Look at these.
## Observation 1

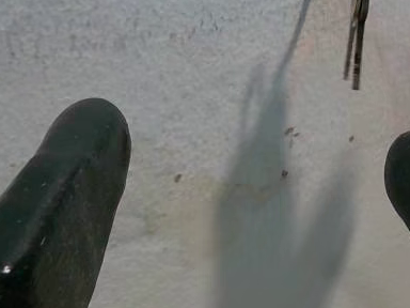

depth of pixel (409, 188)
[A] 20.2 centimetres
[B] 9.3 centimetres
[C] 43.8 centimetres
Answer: B
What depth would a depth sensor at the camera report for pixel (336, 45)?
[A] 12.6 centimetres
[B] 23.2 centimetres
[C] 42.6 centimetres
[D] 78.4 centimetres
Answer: B
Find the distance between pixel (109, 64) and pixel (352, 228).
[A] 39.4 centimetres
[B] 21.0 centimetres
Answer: B
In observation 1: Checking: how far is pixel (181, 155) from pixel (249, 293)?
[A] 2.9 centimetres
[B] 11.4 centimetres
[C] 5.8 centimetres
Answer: B
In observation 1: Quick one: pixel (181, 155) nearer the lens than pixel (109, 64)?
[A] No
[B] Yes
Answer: A
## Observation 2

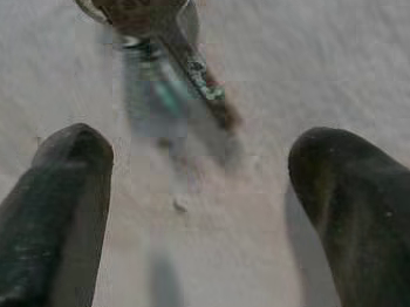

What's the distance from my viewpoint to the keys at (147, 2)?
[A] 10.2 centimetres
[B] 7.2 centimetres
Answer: A
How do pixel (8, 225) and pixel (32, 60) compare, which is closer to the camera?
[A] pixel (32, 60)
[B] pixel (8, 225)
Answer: B
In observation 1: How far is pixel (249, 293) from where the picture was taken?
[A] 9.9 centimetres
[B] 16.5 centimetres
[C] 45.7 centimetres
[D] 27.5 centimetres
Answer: D
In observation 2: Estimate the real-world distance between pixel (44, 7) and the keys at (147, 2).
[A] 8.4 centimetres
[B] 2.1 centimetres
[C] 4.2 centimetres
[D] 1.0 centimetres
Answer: C
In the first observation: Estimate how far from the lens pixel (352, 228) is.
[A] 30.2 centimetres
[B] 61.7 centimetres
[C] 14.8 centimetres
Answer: A
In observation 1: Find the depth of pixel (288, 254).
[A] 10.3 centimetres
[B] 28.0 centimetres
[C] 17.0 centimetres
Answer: B
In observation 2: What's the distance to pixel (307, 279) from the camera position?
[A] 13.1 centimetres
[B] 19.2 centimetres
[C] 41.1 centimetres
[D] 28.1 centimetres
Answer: A
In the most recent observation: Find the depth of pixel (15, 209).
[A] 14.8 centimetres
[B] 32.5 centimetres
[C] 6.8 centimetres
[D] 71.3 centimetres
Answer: C
